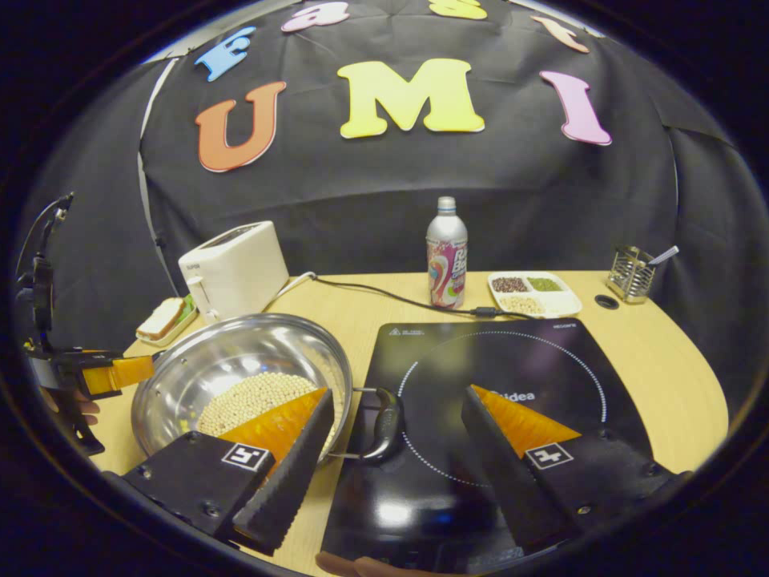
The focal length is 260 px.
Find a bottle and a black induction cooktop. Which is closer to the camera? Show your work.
Bottle: pixel (447, 231), depth ≈ 37.1 cm
Black induction cooktop: pixel (533, 359), depth ≈ 24.4 cm
Compare the depths: 24.4 < 37.1
Answer: black induction cooktop
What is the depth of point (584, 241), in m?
0.584
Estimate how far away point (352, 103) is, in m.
0.479
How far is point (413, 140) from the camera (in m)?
0.531
